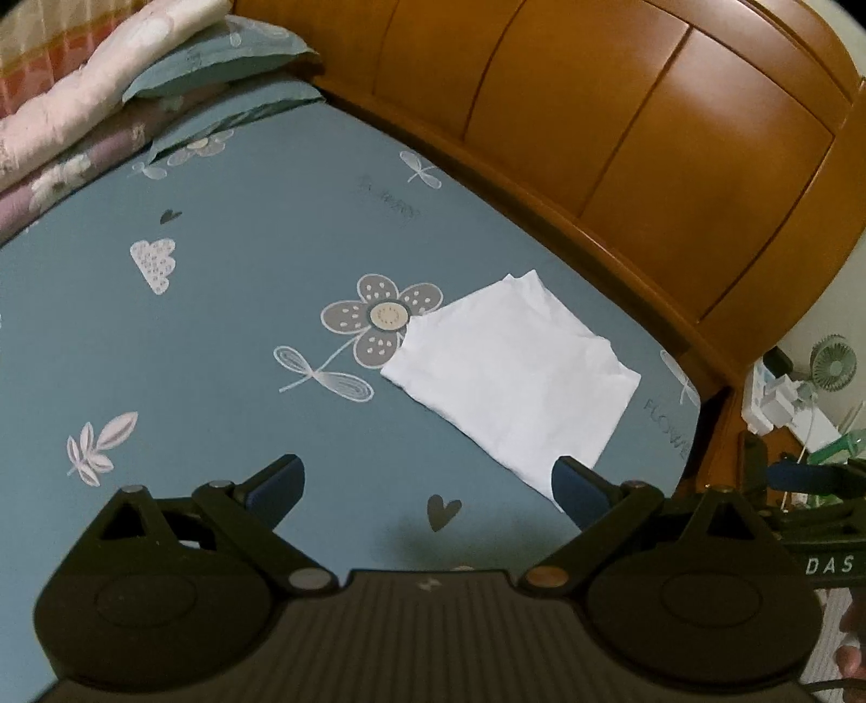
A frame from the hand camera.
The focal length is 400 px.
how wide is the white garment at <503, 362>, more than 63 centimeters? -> no
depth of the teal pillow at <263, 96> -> roughly 71.9 centimeters
